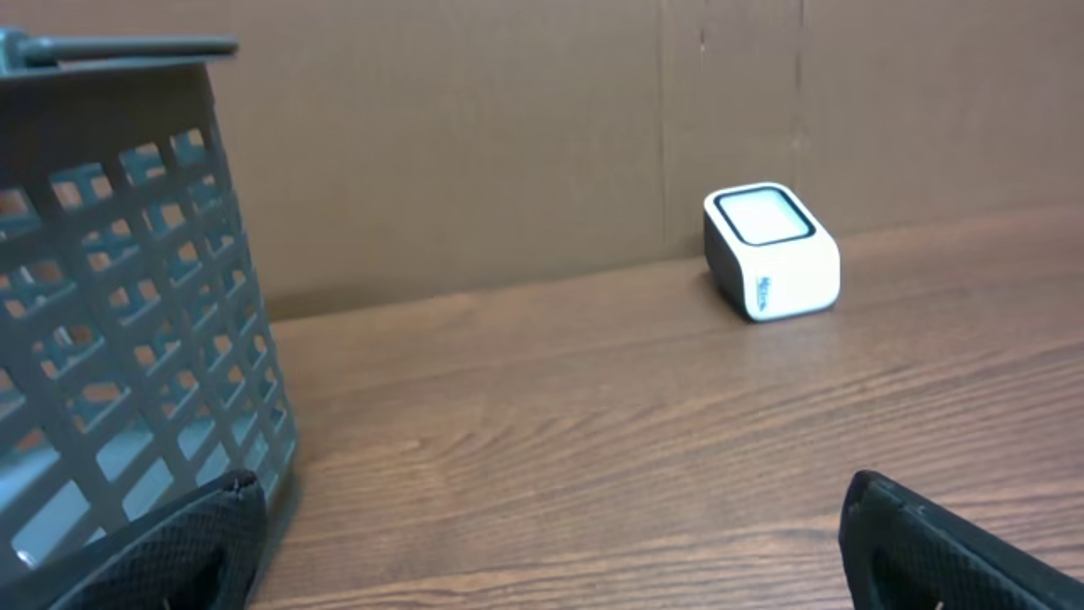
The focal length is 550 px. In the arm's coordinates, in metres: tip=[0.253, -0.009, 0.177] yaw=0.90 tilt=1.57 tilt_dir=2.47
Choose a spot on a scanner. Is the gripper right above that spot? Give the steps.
Scanner: pixel (771, 251)
Where the gripper would land: below the picture
Offset right in the picture ≈ 0.185 m
Offset up in the picture ≈ 0.380 m
Picture right, in the arm's axes = (cos(yaw), sin(yaw)) = (cos(0.90), sin(0.90)) = (0.622, 0.783)
Picture up, in the arm's axes = (-sin(yaw), cos(yaw)) = (-0.783, 0.622)
Move = offset right × picture right + offset up × picture up = 0.185 × (0.622, 0.783) + 0.380 × (-0.783, 0.622) = (-0.182, 0.381) m
New position = tip + move = (0.253, -0.009) + (-0.182, 0.381) = (0.071, 0.372) m
Distance to move = √((-0.182)² + 0.381²) = 0.422 m
Lined up (within 0.02 m)? 0.422 ≥ 0.02, so no
